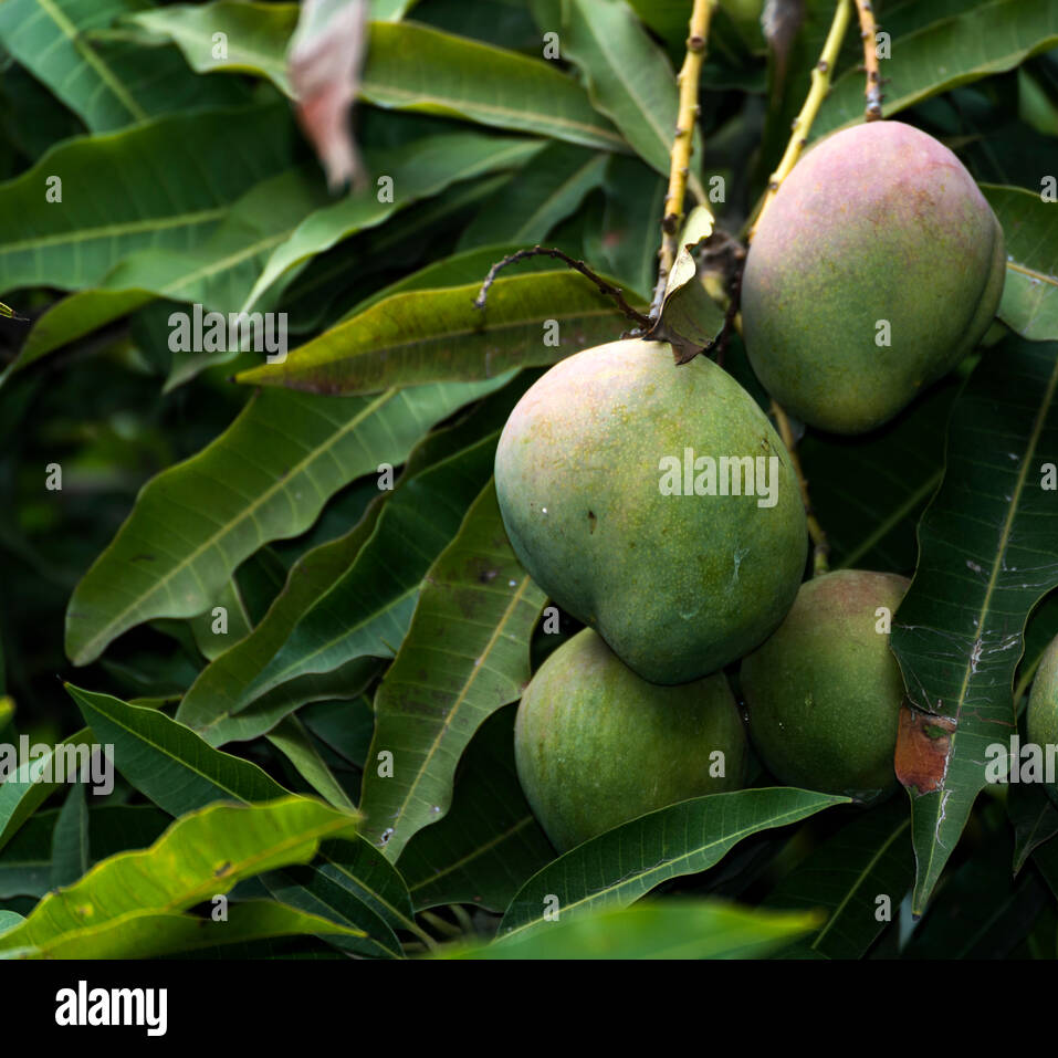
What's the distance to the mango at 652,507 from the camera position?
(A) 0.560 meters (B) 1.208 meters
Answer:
(A)
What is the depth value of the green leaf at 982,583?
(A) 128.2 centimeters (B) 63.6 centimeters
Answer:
(B)
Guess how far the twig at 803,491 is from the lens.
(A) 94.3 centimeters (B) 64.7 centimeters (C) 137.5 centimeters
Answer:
(B)
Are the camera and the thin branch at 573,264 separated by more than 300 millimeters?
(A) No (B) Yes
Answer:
(B)
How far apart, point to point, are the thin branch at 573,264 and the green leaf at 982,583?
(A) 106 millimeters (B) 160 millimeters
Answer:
(B)
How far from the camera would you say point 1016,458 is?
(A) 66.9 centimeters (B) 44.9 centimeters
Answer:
(A)
